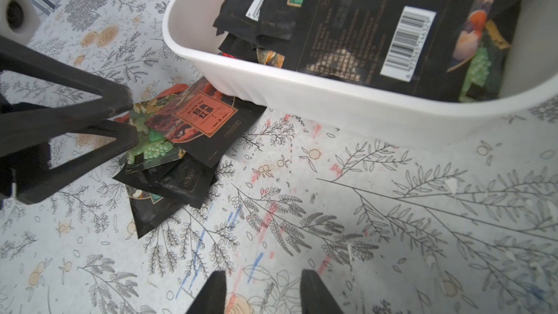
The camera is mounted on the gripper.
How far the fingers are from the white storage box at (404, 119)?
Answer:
101 millimeters
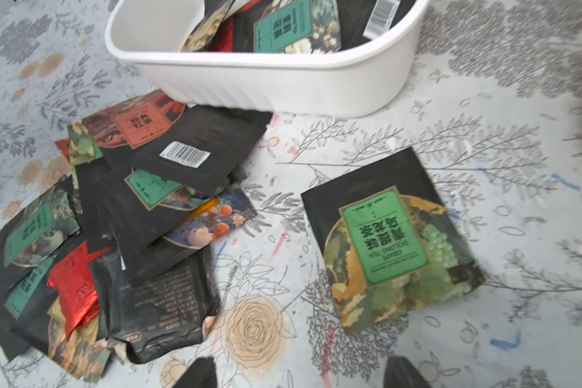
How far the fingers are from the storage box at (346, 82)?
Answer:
144 millimeters
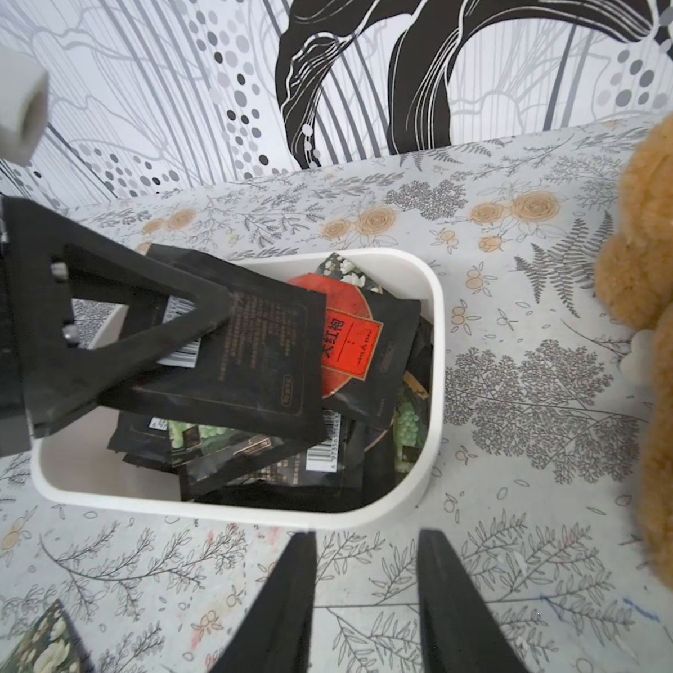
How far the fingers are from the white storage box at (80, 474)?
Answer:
229 millimeters
